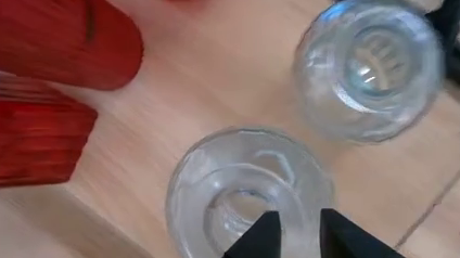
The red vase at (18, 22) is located 11.8 centimetres from the end effector's fingertips.
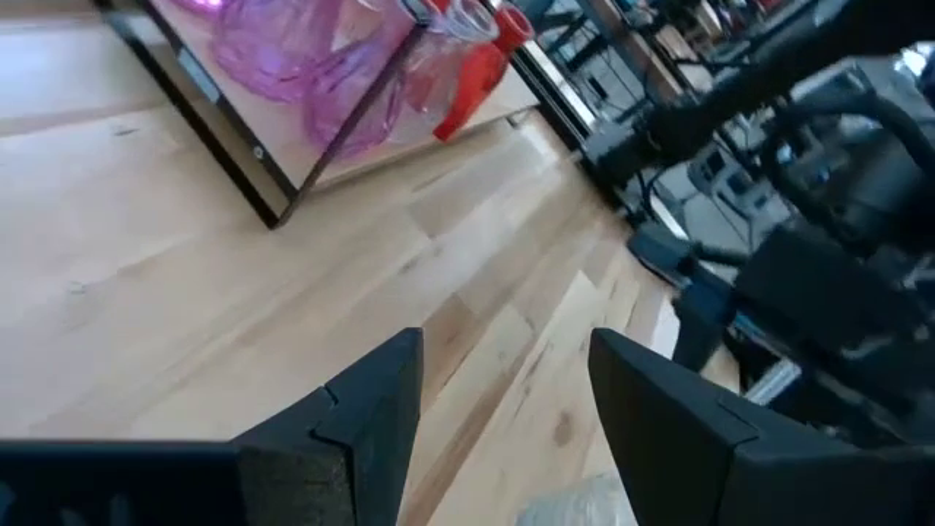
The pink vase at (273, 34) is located 26.5 centimetres from the end effector's fingertips.
